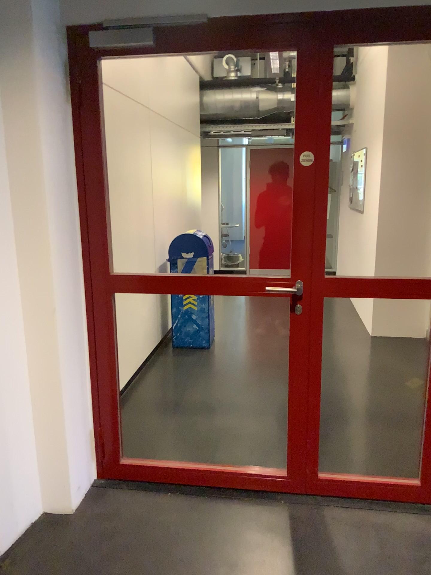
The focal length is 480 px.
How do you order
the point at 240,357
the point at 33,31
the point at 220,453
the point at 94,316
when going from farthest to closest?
the point at 240,357, the point at 220,453, the point at 94,316, the point at 33,31

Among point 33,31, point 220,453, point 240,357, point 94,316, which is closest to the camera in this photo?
point 33,31

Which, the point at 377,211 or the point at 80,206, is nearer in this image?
the point at 80,206

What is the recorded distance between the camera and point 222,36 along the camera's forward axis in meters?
1.98

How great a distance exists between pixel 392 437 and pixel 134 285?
5.95 feet

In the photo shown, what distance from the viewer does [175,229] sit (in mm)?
4965

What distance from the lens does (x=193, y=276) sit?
228 centimetres

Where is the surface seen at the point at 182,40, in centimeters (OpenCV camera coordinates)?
(-15, -103, 200)

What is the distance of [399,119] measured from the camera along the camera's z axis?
442cm

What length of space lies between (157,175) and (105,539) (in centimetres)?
304

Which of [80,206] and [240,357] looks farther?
[240,357]

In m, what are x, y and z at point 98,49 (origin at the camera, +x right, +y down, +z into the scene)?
(-0.50, -1.01, 2.03)

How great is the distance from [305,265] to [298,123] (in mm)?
607

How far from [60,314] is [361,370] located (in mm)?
2700

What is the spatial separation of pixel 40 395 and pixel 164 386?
1.62 m

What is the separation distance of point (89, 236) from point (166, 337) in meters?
2.57

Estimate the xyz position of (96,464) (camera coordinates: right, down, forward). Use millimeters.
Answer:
(-620, 927, 2471)

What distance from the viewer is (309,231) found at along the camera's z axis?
6.86ft

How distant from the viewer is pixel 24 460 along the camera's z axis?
2107 mm

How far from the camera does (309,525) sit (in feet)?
7.05

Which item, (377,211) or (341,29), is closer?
(341,29)

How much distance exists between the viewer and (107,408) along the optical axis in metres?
2.43

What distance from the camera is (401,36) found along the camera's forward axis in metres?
1.88
